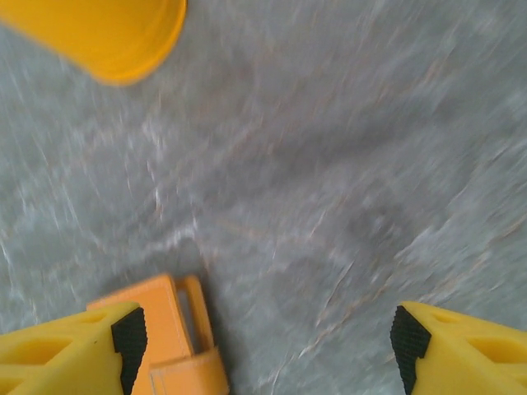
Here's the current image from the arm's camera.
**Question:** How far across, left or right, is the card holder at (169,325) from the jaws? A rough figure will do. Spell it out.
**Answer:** five centimetres to the left

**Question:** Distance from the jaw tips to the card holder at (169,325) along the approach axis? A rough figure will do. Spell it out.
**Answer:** five centimetres

